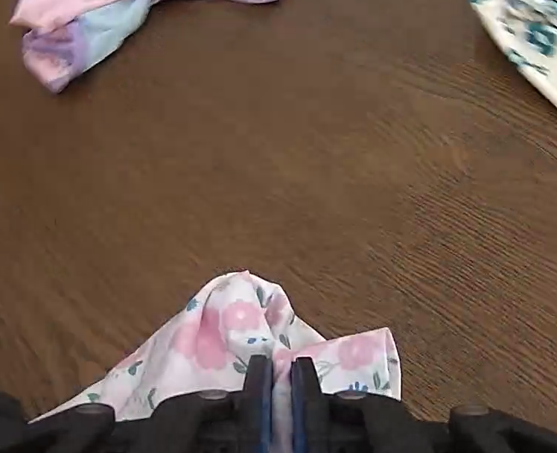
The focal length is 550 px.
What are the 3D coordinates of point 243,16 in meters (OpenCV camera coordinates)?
(-0.024, -0.147, 0.371)

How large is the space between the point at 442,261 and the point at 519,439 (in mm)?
166

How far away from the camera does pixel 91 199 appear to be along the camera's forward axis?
0.28m

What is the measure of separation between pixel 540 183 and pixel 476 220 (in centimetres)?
4.4

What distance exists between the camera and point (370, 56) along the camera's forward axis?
329mm

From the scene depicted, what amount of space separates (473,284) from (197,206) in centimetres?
13.6

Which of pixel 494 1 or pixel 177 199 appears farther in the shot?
pixel 494 1

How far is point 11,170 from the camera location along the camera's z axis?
30.7 centimetres

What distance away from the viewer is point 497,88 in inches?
11.88

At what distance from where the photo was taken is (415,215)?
0.26 meters

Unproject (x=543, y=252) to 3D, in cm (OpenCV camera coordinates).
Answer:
(12.2, 1.2, 23.6)

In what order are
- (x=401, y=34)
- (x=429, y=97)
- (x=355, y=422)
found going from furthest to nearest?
(x=401, y=34) → (x=429, y=97) → (x=355, y=422)

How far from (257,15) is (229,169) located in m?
0.14

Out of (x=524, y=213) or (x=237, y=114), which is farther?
(x=237, y=114)

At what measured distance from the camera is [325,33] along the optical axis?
0.35 m

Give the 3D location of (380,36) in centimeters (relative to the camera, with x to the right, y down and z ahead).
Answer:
(6.6, -12.3, 34.1)

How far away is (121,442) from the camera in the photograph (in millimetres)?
83

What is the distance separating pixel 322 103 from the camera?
1.010 ft

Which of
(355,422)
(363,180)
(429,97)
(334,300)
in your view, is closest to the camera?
(355,422)

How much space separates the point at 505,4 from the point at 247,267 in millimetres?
233

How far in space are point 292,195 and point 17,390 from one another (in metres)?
0.16

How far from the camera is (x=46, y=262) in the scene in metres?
0.26

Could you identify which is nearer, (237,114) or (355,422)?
(355,422)
